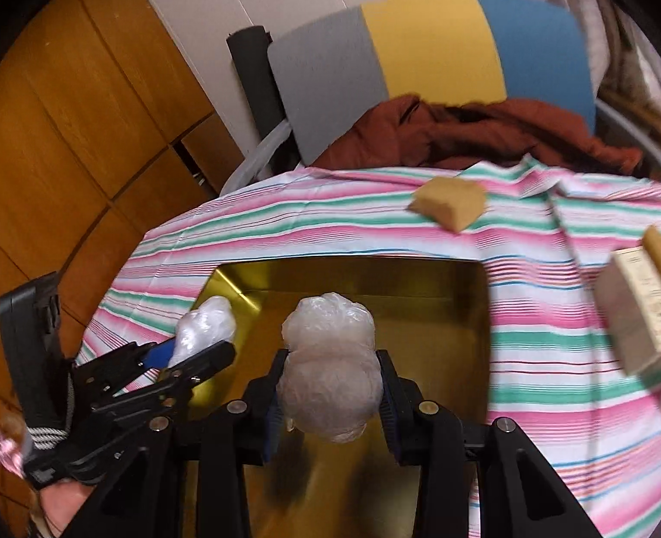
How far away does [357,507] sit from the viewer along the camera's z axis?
125mm

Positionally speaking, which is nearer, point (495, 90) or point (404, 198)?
point (404, 198)

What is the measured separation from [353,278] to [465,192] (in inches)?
5.71

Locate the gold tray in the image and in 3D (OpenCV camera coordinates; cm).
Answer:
(440,329), at (8.6, 4.7, 19.1)

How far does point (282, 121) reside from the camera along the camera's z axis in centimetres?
88.2

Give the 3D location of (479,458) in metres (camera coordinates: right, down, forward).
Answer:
(0.046, 0.057, 0.057)

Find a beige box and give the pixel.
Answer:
[638,304]

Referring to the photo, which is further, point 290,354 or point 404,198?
point 404,198

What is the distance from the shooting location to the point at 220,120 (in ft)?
3.74

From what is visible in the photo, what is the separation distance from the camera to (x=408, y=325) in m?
0.20

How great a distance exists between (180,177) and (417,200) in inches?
41.28

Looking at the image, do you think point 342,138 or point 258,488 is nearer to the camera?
point 258,488

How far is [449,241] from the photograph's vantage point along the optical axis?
0.25 meters

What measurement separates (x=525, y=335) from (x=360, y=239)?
19.4cm

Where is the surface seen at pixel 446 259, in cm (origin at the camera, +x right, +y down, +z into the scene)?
(8.1, -0.7, 17.2)

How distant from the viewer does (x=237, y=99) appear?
1.06 m

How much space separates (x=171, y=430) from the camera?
58 millimetres

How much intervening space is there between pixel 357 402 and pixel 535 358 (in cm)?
16.0

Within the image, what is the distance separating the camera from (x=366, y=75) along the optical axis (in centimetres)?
66.0
